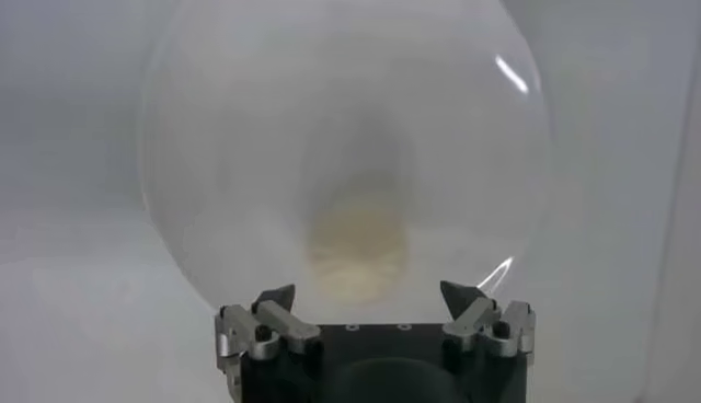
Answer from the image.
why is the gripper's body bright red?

It isn't red, the gripper's body is black.

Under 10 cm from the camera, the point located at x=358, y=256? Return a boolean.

false

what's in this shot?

A black and silver gripper in front of a large, clear or cloudy rounded object with a blurry pale yellowish round patch in it, against a whitish background.

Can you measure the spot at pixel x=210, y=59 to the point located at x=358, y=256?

18.2 cm

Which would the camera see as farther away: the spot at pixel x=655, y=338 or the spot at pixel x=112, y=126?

the spot at pixel x=655, y=338

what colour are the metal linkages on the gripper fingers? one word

Silver

